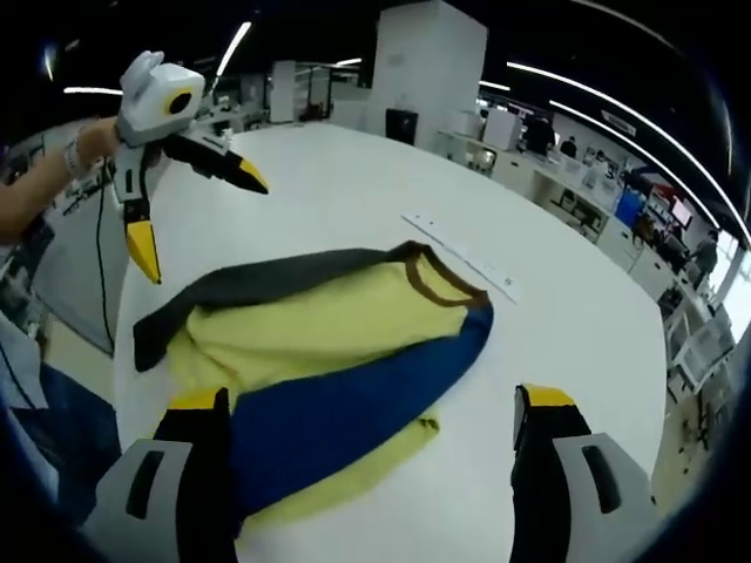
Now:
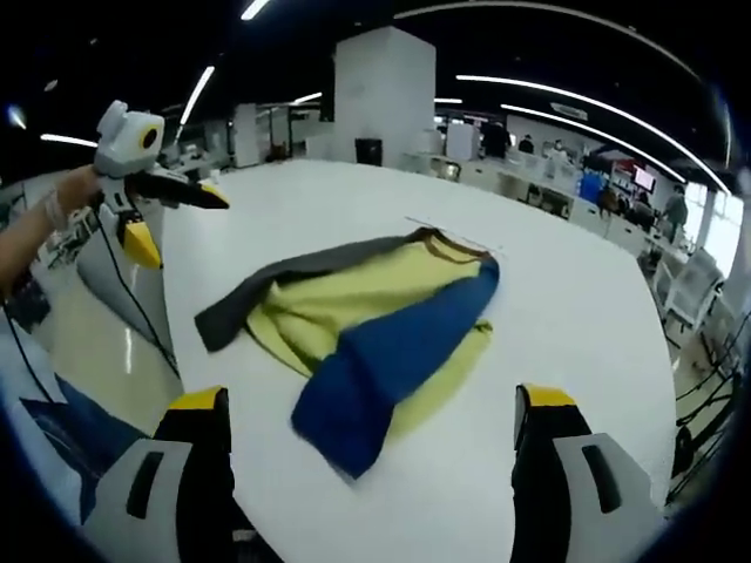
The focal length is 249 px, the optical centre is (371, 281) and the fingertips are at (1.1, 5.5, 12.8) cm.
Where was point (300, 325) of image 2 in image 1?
[210, 370]
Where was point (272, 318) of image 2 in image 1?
[192, 351]
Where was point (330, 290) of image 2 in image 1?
[253, 329]
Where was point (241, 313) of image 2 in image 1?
[166, 336]
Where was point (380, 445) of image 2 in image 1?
[237, 532]
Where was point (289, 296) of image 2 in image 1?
[205, 330]
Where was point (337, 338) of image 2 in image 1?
[236, 399]
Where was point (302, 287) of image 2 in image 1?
[224, 320]
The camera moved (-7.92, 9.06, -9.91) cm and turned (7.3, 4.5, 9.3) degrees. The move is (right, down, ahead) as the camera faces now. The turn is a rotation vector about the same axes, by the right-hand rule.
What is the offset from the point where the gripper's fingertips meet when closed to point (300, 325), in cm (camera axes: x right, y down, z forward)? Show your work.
Same point in image 1: (210, 370)
Lens distortion: too large to triangulate
Depth ~ 27.5 cm
Right of the camera ~ -8.1 cm
Down from the camera ~ 5.1 cm
From the fingertips = (right, down, depth) - fingertips = (-8.1, 5.1, 27.5) - (1.1, 5.5, 12.8) = (-9.2, -0.4, 14.7) cm
Between the fingers? no
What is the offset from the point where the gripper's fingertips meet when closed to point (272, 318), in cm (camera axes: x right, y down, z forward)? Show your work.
Same point in image 1: (192, 351)
Lens distortion: too large to triangulate
Depth ~ 29.0 cm
Right of the camera ~ -12.2 cm
Down from the camera ~ 4.6 cm
From the fingertips = (right, down, depth) - fingertips = (-12.2, 4.6, 29.0) - (1.1, 5.5, 12.8) = (-13.3, -0.9, 16.2) cm
Between the fingers? no
